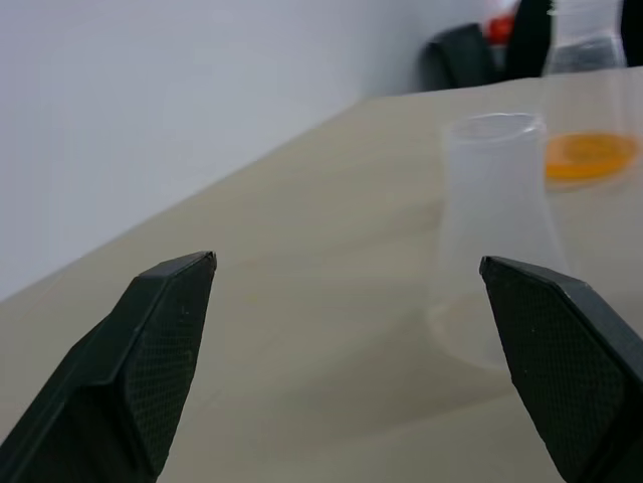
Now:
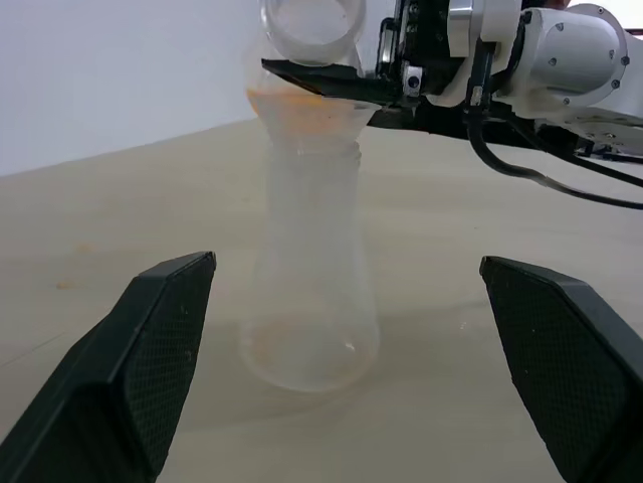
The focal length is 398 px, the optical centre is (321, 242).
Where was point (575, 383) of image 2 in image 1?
on the gripper
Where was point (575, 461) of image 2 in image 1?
on the gripper
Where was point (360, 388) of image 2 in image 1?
hidden
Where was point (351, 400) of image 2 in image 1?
hidden
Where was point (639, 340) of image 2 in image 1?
on the gripper
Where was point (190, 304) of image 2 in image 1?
on the gripper
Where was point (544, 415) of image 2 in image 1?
on the gripper
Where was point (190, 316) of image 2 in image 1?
on the gripper
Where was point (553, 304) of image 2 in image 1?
on the gripper
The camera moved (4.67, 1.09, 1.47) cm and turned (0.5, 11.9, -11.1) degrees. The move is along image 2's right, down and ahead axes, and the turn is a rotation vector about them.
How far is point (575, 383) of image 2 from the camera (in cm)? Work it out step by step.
In image 1: it moves with the camera, so can't triangulate
Estimated depth ≈ 6.6 cm
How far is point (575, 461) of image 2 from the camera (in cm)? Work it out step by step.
In image 1: it moves with the camera, so can't triangulate
Estimated depth ≈ 6.6 cm
